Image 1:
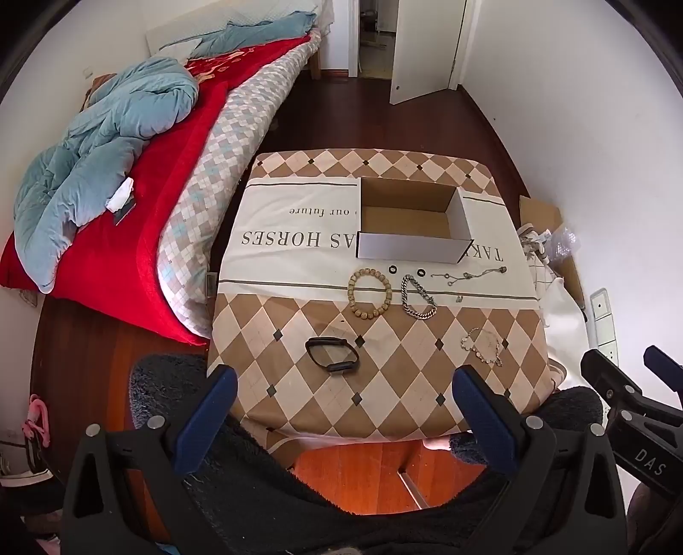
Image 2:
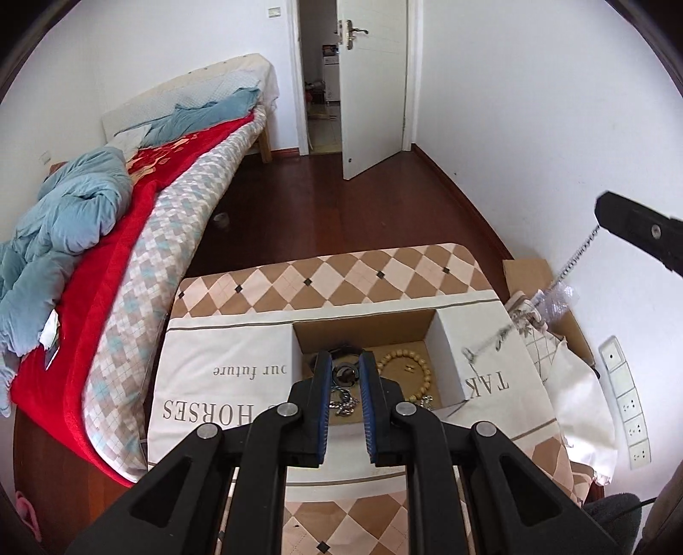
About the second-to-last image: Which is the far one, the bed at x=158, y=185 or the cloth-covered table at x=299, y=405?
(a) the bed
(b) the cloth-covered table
a
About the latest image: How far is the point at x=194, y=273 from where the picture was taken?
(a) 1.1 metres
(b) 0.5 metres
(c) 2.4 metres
a
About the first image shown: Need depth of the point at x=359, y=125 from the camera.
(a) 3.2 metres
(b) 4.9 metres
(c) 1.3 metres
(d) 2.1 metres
c
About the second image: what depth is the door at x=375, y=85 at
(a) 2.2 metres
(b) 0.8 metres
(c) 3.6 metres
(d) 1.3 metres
d
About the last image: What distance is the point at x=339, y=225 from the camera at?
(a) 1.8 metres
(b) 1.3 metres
b
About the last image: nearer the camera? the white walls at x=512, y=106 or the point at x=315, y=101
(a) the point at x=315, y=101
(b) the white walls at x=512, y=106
b
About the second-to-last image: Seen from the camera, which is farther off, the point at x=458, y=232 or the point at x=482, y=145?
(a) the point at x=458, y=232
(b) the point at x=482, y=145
b
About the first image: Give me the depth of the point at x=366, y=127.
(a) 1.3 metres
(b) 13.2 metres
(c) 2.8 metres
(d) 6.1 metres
a
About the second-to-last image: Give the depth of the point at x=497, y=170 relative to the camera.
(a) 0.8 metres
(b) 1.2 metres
b
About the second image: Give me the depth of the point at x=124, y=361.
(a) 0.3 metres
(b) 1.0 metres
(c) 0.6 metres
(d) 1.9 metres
a
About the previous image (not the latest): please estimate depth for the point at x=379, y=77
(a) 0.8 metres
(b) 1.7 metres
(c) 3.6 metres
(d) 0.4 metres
b
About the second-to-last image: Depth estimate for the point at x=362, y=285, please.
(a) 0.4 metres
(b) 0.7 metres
a
